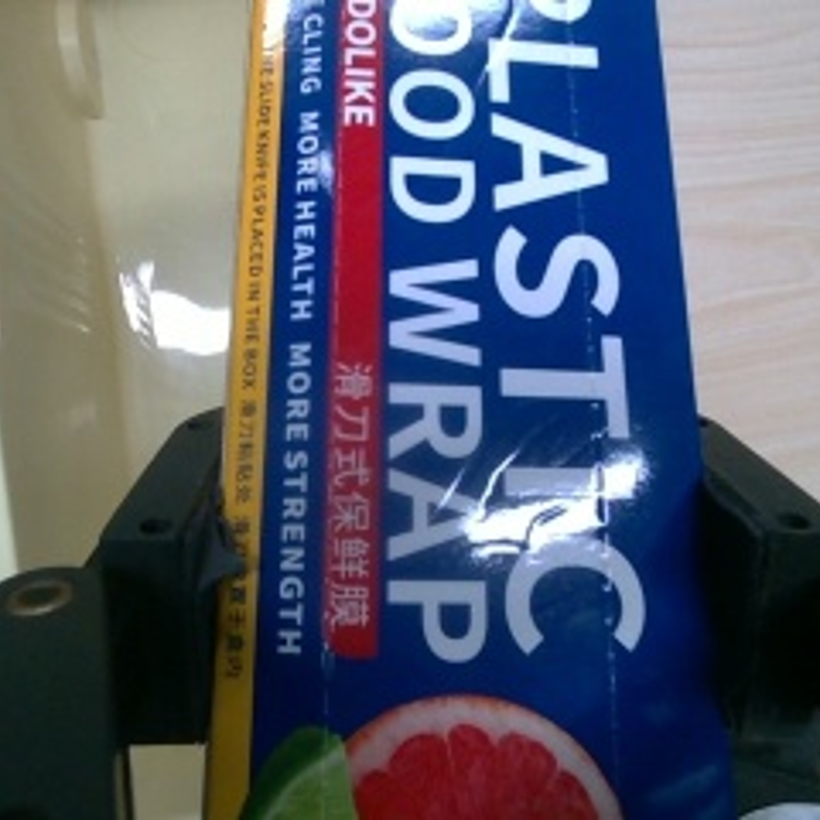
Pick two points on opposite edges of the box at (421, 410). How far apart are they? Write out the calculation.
True size: about 5.5 cm
Opposite edges: (230, 410), (695, 410)
Apparent size = 695 - 230 = 465 px
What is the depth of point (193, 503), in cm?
7.8
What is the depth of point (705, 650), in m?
0.081
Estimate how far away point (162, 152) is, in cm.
35.5
